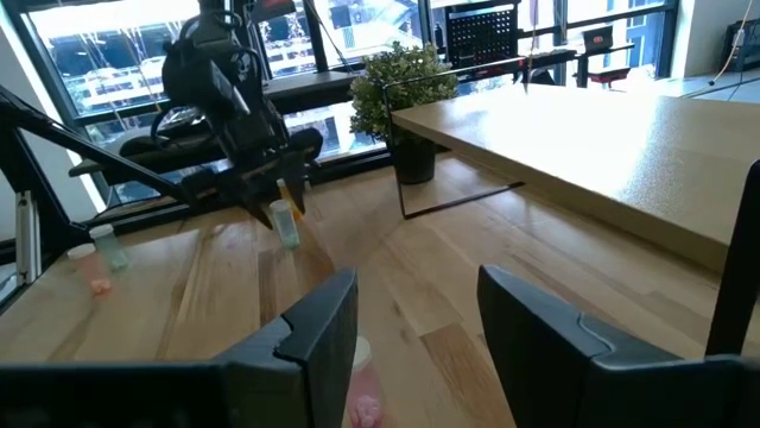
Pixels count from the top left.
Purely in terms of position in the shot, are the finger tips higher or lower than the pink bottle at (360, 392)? Higher
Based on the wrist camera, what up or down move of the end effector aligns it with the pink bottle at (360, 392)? 0.170 m down
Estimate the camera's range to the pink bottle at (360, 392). 0.287 m
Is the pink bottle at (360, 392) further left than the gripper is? Yes
